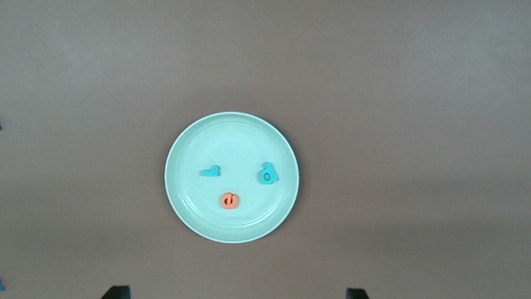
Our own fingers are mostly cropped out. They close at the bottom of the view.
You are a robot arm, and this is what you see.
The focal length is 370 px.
Query: Looking at the image, does the blue plate at (231, 167) sit to the right of the end effector? (yes/no)
Result: No
Query: How much farther forward along the tool axis is the blue plate at (231, 167) than the fingertips (meters)?
Result: 0.398
Query: Homework: in the wrist camera image, how far above or below the gripper axis is the blue plate at (231, 167) (meters)? Use signs: + is up.
Result: 0.008
